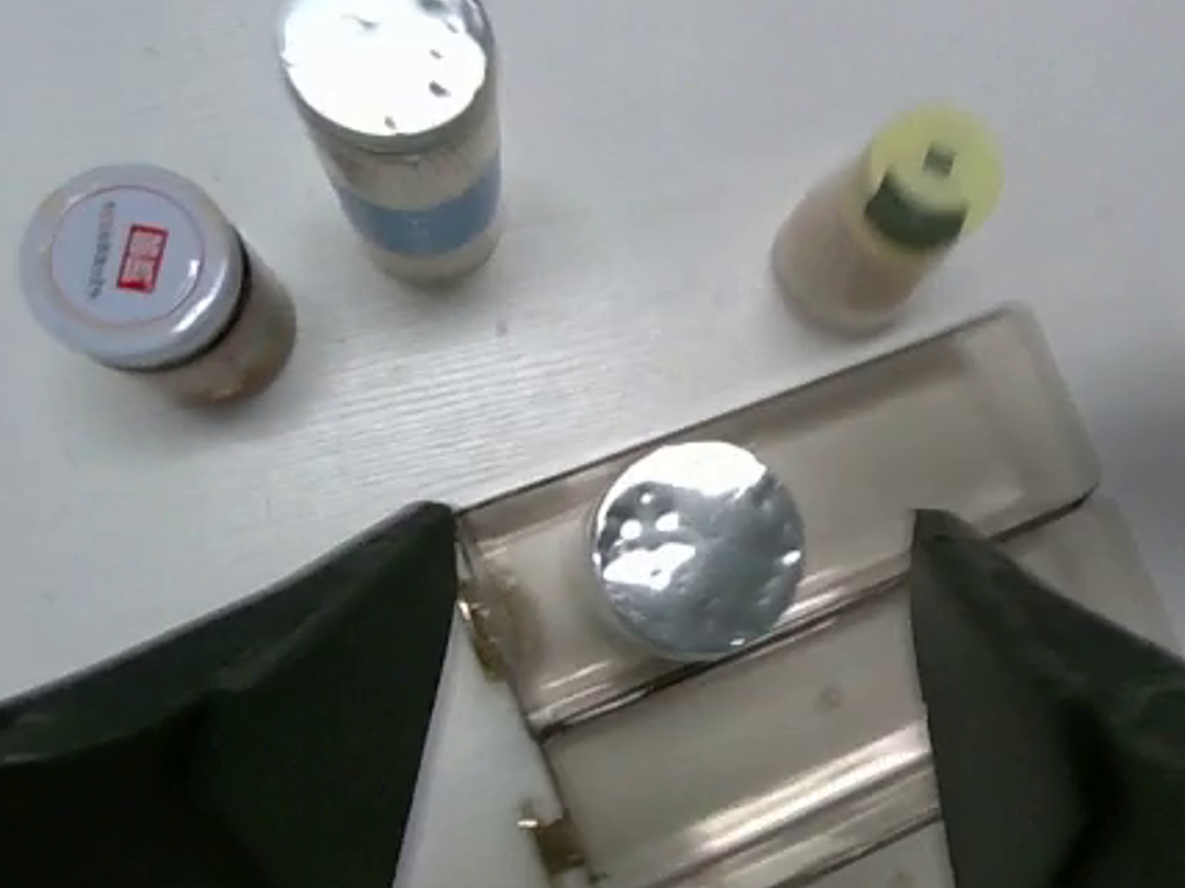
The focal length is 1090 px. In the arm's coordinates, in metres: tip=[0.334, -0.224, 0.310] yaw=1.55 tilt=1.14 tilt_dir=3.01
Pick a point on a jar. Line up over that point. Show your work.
Jar: at (139, 275)
Where the gripper would land: (539, 623)
Offset right in the image ≈ -0.132 m
Offset up in the image ≈ 0.098 m
Image right, in the arm's axes = (cos(yaw), sin(yaw)) = (cos(1.55), sin(1.55)) = (0.021, 1.000)
Image up, in the arm's axes = (-sin(yaw), cos(yaw)) = (-1.000, 0.021)
Move = offset right * image right + offset up * image up = -0.132 * (0.021, 1.000) + 0.098 * (-1.000, 0.021) = (-0.101, -0.130) m
New position = tip + move = (0.334, -0.224) + (-0.101, -0.130) = (0.233, -0.354) m
Distance to move = sqrt((-0.101)^2 + (-0.130)^2) = 0.165 m
Lined up before the move (within 0.02 m)? 0.165 >= 0.02, so no
